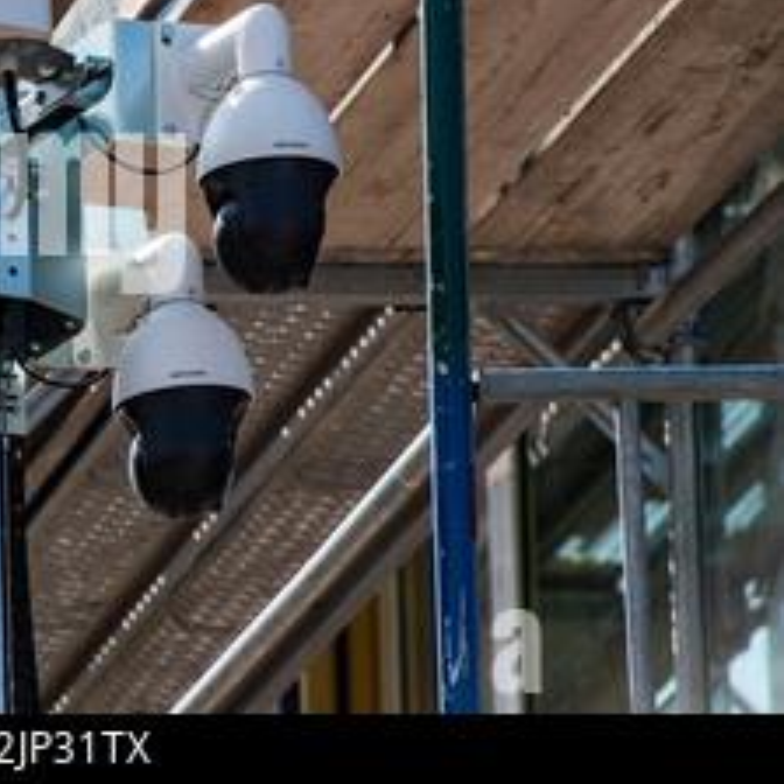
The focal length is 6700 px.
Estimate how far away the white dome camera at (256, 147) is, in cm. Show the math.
Edges: (233, 15), (304, 288)
True span ≈ 38.1 cm
Span in the image = √((304 − 233)² + (288 − 15)²) = 282 px
Distance = focal length × true span / span in the image = 6700 × 38.1 / 282 = 905.2 cm
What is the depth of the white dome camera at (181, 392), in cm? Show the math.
Edges: (178, 232), (178, 517)
True span ≈ 39.0 cm
Span in the image = 517 − 232 = 285 px
Distance = focal length × true span / span in the image = 6700 × 39.0 / 285 = 916.8 cm
